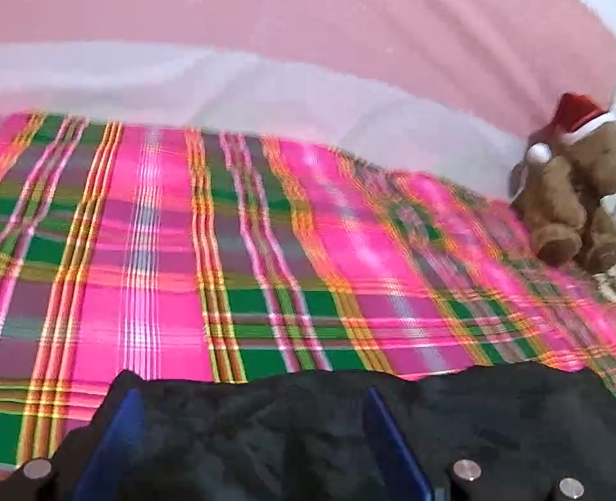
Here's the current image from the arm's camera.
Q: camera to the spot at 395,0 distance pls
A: 618 mm
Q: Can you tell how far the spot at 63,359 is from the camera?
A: 229 mm
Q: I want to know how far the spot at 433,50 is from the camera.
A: 693 mm
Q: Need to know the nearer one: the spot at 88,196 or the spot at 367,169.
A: The spot at 88,196
